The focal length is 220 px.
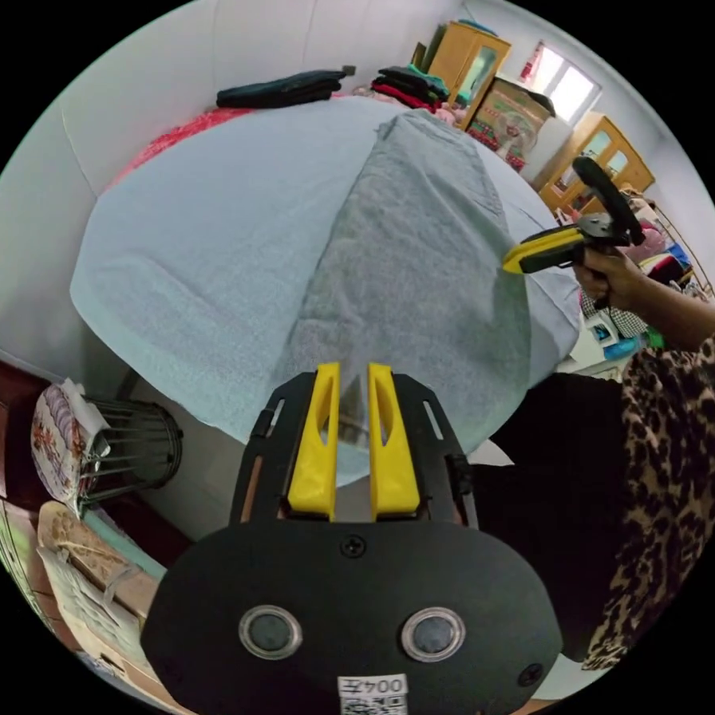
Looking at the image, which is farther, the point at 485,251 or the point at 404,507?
the point at 485,251

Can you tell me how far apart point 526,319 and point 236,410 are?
0.38 metres

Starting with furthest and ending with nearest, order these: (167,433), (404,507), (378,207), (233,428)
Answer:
(167,433)
(378,207)
(233,428)
(404,507)

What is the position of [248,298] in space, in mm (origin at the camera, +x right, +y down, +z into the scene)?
(-109, -61, 207)

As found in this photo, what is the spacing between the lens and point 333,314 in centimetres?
20.6

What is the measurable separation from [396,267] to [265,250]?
15.1cm

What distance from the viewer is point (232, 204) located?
24.7 centimetres

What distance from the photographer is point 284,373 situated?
0.19m

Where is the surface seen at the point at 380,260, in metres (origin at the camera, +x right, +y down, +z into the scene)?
(0.027, -0.112, 0.248)

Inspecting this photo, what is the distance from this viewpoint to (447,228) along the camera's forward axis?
0.978 feet

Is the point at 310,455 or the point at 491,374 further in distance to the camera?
the point at 491,374

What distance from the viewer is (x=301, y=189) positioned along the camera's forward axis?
10.92 inches

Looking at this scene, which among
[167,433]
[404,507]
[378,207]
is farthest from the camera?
[167,433]

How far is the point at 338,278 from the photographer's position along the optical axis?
0.22 metres

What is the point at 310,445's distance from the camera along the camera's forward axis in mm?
76

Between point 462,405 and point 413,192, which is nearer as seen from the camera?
point 462,405

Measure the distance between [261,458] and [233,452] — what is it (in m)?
1.06

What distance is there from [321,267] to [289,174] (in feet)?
0.76

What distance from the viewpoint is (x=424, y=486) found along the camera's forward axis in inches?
2.47

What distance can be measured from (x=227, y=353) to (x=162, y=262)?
0.17m

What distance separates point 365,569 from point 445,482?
3.9cm

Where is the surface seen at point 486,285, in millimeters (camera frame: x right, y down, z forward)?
(177, -101, 275)

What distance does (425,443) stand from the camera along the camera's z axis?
0.08m
